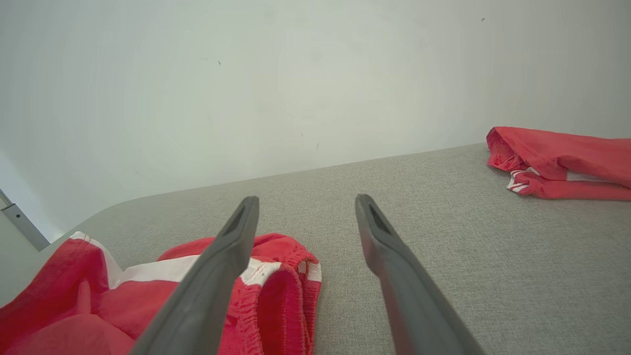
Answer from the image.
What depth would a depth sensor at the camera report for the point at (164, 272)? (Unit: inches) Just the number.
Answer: 9
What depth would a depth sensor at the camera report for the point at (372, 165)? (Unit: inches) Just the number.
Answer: 17
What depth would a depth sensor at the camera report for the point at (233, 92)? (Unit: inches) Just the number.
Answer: 23
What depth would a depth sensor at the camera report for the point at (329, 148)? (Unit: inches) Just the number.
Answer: 25
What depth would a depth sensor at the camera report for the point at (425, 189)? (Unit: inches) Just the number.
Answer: 12
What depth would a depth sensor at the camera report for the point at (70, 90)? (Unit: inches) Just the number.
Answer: 26
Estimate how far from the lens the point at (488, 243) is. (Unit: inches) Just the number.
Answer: 9
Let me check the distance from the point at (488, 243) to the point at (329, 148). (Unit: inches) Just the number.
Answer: 18
